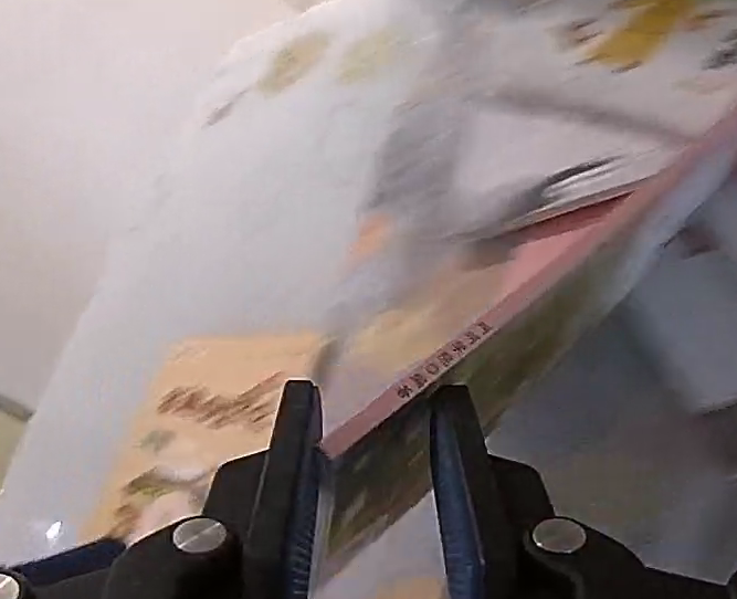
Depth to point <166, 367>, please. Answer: Around 46.4 centimetres
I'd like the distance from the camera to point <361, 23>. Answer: Around 57.4 centimetres
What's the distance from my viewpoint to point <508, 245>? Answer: Around 32.3 centimetres
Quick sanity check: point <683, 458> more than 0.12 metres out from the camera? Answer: Yep
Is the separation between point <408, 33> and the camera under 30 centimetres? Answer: Nope
